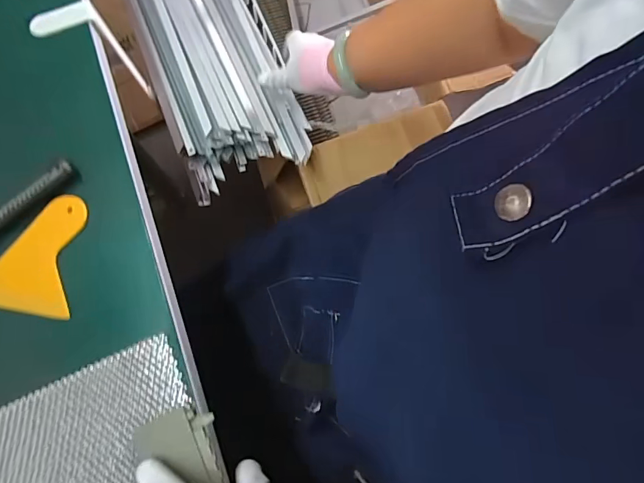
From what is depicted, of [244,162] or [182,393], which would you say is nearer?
[182,393]

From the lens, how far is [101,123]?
0.545 m

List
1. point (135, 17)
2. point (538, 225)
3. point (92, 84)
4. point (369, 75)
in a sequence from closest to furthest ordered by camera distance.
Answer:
point (538, 225) → point (369, 75) → point (92, 84) → point (135, 17)

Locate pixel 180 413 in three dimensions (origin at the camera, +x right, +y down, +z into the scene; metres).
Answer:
(-0.106, 0.129, 0.306)

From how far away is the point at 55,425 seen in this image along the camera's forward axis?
11.93 inches

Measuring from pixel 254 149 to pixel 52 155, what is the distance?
264 millimetres

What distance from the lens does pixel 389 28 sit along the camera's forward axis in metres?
0.387

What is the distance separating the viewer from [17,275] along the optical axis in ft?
1.114

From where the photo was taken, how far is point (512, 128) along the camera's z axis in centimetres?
17.5

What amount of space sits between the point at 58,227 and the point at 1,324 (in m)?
0.088

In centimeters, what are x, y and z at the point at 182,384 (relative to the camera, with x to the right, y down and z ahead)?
(-10.7, 11.0, 31.3)

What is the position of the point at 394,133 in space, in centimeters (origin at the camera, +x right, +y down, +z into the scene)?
(10.8, -16.0, 60.3)

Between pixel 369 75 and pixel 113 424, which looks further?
pixel 369 75

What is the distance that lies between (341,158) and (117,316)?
377 millimetres

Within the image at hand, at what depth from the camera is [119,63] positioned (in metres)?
0.479

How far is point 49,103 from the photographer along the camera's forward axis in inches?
20.29

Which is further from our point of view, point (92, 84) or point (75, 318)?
point (92, 84)

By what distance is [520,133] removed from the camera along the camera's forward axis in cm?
17.3

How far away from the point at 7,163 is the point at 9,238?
23.6 cm

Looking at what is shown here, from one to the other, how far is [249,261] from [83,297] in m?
0.153

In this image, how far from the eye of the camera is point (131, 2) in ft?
1.930

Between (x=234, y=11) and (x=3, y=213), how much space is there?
43.8cm

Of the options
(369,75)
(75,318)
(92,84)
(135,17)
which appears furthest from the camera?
(135,17)
